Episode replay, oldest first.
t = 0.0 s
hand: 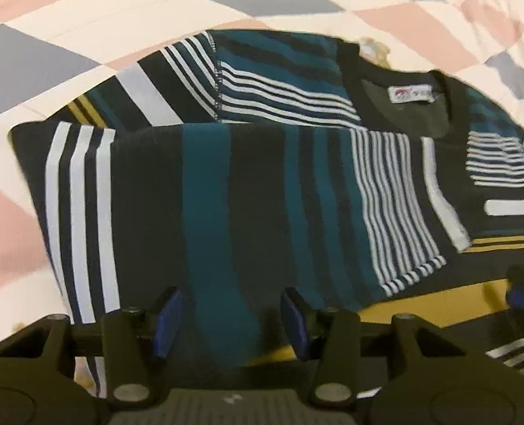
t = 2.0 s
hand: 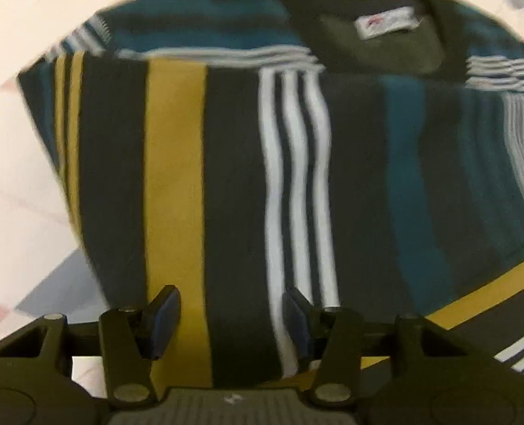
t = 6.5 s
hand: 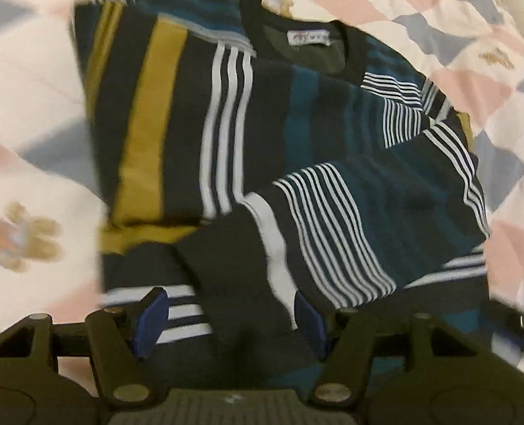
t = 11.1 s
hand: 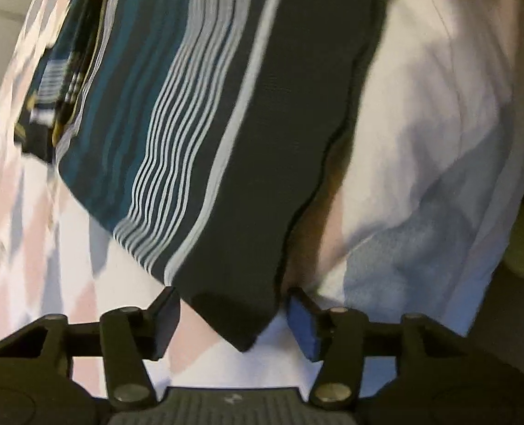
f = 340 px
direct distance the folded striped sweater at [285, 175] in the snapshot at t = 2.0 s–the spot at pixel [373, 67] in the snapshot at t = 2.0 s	10.8 centimetres
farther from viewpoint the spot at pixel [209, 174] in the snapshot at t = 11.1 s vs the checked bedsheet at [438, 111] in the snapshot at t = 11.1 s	the spot at pixel [209, 174] in the snapshot at t = 11.1 s
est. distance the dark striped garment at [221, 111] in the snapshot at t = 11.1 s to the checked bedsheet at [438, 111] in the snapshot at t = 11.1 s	11.1 centimetres
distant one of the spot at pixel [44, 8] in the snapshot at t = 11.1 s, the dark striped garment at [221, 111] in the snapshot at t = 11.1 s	the spot at pixel [44, 8] in the snapshot at t = 11.1 s
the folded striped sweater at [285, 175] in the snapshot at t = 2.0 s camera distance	17.4 centimetres
